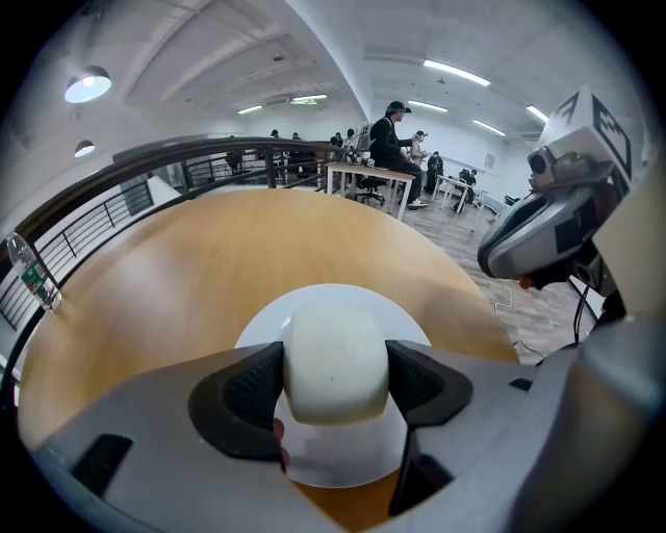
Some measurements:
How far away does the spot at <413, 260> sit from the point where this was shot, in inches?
Close to 8.5 inches.
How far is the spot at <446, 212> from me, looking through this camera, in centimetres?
332.9 centimetres, roughly.
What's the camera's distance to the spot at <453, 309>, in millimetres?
Close to 148 millimetres.
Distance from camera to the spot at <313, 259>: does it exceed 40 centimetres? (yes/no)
No
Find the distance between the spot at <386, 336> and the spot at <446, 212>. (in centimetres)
Roughly 447.3 centimetres in a straight line.
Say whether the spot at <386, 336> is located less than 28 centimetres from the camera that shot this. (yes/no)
Yes
